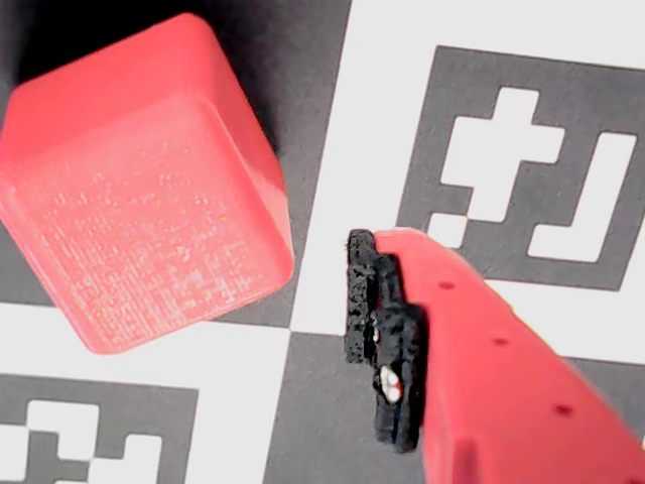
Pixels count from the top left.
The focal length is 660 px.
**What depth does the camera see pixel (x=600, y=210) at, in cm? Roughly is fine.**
10

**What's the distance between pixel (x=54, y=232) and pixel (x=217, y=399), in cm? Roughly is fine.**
5

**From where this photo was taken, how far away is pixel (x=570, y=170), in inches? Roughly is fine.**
4

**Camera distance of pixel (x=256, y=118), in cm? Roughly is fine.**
9

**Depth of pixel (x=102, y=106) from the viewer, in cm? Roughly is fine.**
7

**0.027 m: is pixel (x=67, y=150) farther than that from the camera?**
Yes.

